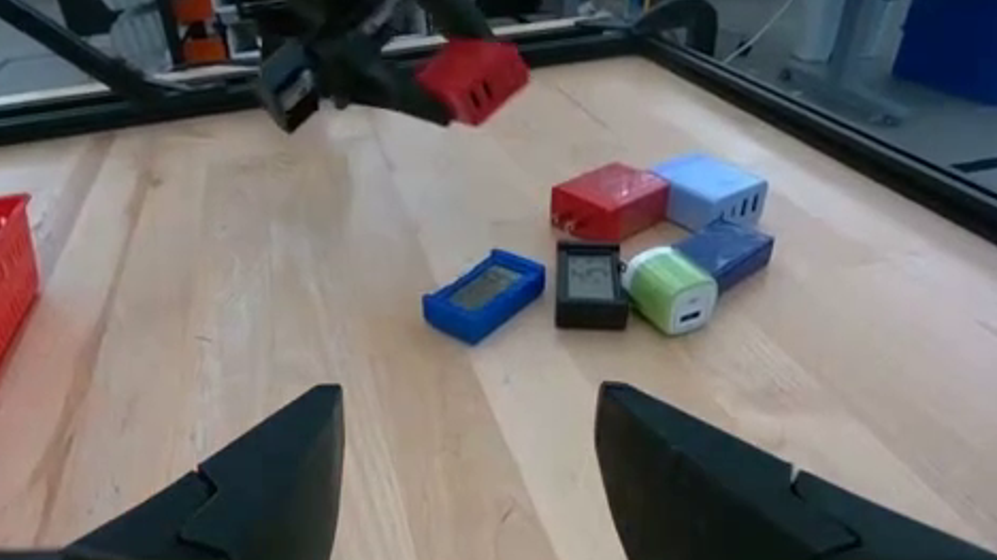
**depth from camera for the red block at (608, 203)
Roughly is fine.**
396 mm.

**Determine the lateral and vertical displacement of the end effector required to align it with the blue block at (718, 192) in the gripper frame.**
Right: 170 mm; down: 29 mm.

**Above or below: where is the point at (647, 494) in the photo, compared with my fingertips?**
Below.

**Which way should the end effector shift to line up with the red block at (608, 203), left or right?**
Right.

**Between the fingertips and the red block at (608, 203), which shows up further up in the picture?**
The red block at (608, 203).

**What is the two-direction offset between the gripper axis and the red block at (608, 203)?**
Right: 107 mm; down: 35 mm.

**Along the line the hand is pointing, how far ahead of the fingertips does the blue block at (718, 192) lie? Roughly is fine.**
293 mm.

